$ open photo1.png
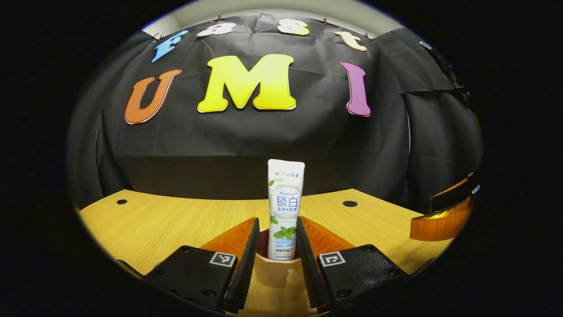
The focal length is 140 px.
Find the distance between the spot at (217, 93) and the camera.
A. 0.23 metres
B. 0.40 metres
B

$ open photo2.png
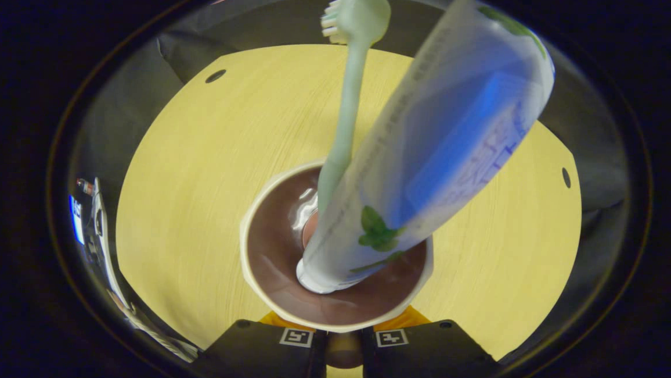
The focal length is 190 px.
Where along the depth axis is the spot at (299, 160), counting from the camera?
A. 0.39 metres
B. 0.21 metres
B

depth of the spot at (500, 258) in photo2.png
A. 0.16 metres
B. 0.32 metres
A

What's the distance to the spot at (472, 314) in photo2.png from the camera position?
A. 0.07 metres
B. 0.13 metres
B

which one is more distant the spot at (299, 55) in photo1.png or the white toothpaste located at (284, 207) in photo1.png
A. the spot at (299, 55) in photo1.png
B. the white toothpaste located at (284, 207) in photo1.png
A

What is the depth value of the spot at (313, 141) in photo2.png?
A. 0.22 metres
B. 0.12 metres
A

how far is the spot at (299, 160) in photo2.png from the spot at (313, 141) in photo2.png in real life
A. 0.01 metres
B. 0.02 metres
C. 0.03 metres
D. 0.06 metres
C

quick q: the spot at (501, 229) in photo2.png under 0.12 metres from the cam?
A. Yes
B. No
B

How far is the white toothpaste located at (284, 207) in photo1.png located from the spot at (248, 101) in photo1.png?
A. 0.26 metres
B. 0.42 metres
B

